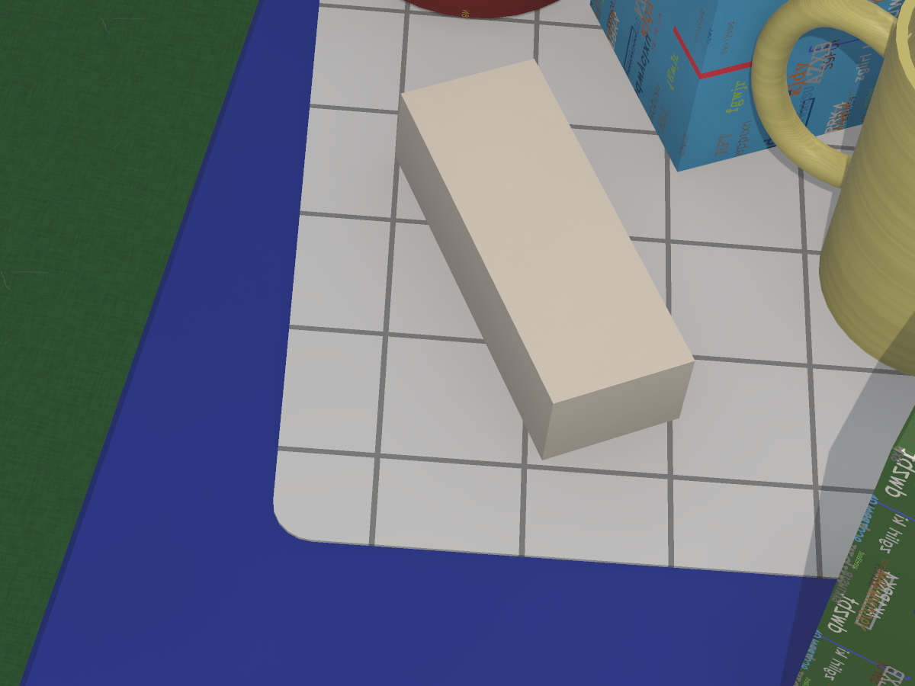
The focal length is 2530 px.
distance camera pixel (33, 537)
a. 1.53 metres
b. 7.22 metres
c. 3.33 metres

a

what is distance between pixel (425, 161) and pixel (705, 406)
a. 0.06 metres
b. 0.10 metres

b

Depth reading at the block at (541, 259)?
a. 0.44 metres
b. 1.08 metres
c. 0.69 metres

c

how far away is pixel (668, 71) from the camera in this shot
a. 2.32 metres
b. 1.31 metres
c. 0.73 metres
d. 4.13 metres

c

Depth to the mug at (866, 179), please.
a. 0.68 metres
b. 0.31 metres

a

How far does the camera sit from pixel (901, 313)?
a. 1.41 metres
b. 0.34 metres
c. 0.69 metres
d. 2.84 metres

c

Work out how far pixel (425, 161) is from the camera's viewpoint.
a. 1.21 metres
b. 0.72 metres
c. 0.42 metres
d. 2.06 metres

b

